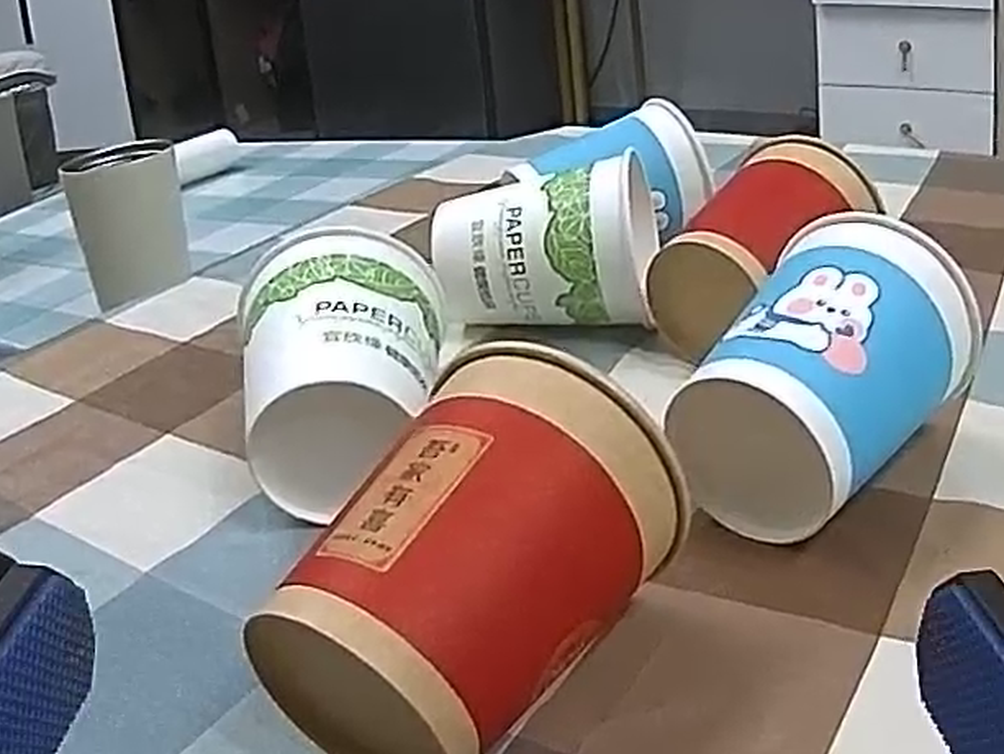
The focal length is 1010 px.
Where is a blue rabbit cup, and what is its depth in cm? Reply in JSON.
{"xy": [837, 377], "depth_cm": 26.7}
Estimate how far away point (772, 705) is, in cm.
22.3
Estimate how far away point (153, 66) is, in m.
3.628
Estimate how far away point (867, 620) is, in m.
0.247
